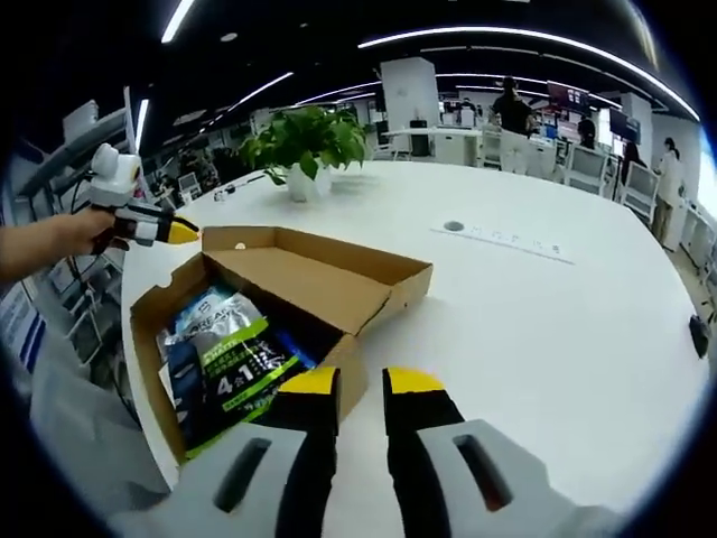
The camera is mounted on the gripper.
Tell me which of the spot at pixel (x=447, y=103) and the spot at pixel (x=247, y=332) sits nearer to the lens. Answer: the spot at pixel (x=247, y=332)
Which of the spot at pixel (x=187, y=313) or the spot at pixel (x=214, y=179) is the shorter distance from the camera? Answer: the spot at pixel (x=187, y=313)
Which is the more distant of the spot at pixel (x=447, y=72) and the spot at pixel (x=484, y=368)? Answer: the spot at pixel (x=447, y=72)
From the camera, how far is the spot at pixel (x=431, y=364)? I need it in m. Answer: 0.213m
